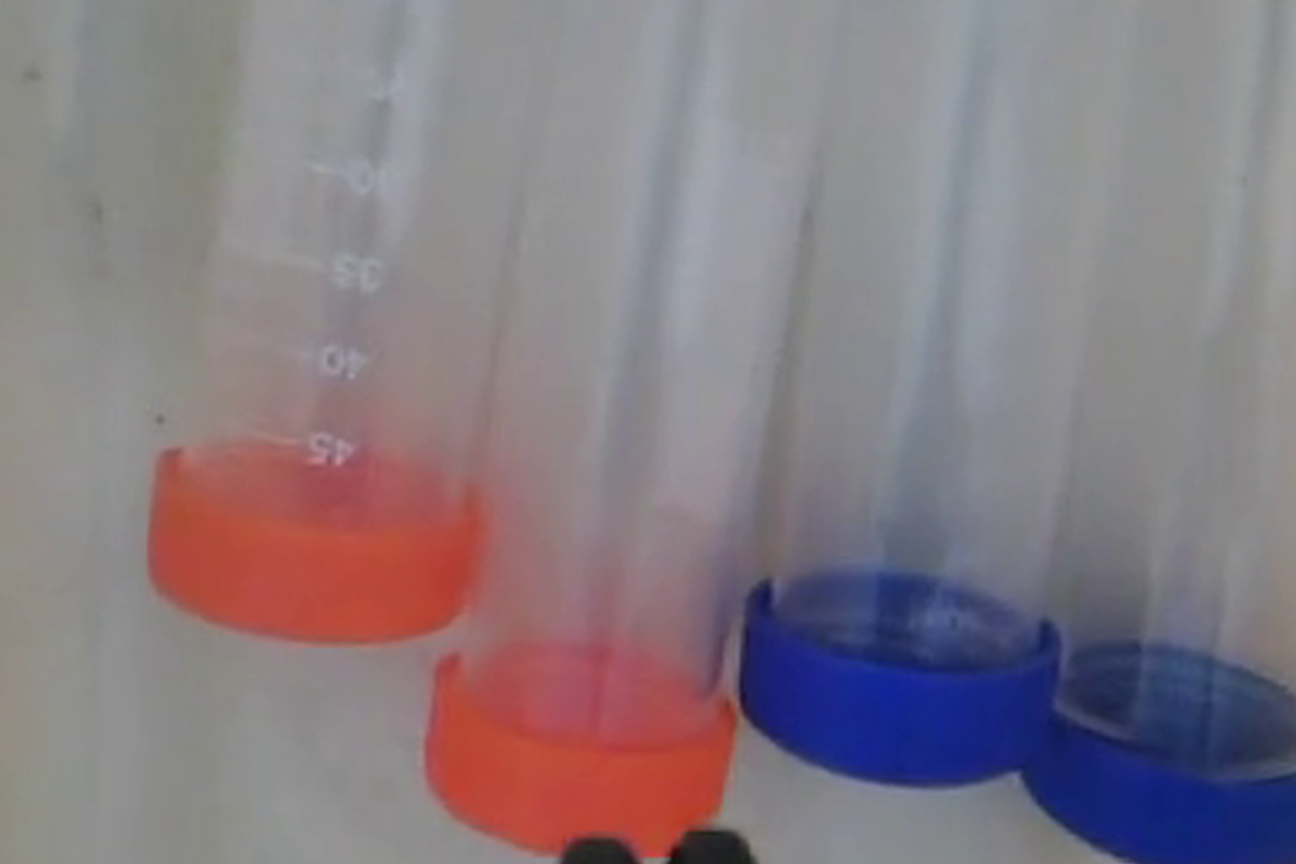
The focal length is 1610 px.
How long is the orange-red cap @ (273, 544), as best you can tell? About 1.3 inches.
